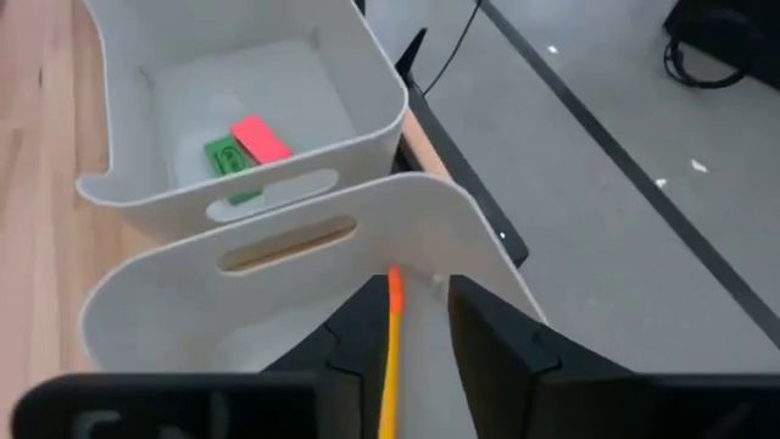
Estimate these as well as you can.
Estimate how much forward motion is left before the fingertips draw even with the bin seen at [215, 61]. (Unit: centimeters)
22.8 cm or so.
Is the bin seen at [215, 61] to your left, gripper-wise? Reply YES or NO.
YES
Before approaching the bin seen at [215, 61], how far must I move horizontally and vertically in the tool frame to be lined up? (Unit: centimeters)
You'd move 14.3 cm left and 6.6 cm up.
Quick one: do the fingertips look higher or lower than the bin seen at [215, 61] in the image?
The fingertips are lower in the image.
